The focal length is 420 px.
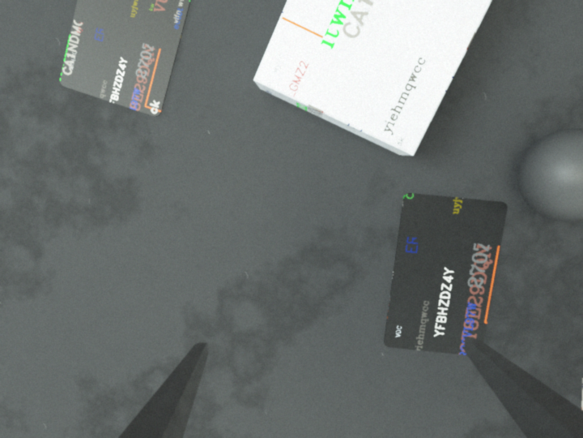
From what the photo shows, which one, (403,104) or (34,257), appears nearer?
(403,104)

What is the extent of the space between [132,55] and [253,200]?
9.5 cm

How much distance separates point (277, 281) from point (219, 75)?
0.367 feet

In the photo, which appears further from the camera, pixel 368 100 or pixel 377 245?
pixel 377 245

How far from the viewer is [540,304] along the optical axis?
22.6 centimetres

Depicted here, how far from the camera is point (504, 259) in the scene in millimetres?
222

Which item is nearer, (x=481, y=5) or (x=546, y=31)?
(x=481, y=5)

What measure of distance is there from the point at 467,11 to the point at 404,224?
3.99 inches

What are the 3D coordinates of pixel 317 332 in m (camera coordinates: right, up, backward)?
(0.015, -0.063, -0.232)

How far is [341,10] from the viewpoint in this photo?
0.585 feet

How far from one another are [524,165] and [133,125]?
193 millimetres

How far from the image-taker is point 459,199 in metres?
0.217

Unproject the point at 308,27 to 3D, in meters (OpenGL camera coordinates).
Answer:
(0.007, 0.082, -0.180)

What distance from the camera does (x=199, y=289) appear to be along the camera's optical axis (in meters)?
0.231

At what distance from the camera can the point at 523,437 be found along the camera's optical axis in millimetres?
239

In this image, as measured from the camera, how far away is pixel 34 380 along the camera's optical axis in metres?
0.243

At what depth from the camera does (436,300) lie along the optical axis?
0.743ft

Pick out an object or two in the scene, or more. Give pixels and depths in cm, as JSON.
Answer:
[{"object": "card", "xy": [444, 272], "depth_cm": 22.4}, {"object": "box", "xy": [370, 62], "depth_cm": 18.1}]
